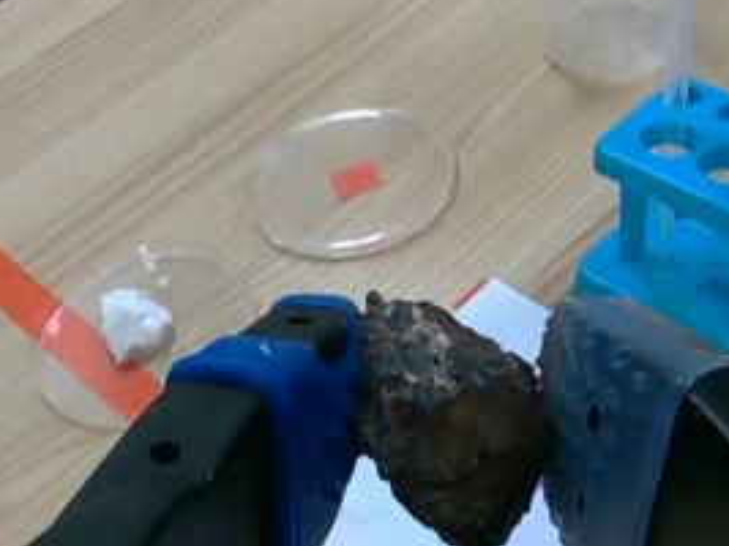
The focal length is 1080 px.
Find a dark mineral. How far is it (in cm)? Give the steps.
Pixel: (451, 416)
Endpoints: (360, 371), (537, 485)
Span in pixels = sqrt((537 - 360)^2 + (485 - 371)^2) = 211 px
True span: about 2.6 cm
Depth = focal length * true span / span in pixels = 1080 * 2.6 / 211 = 13.3 cm
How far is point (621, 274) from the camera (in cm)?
39.3
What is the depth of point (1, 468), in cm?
40.0
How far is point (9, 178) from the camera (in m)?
0.518
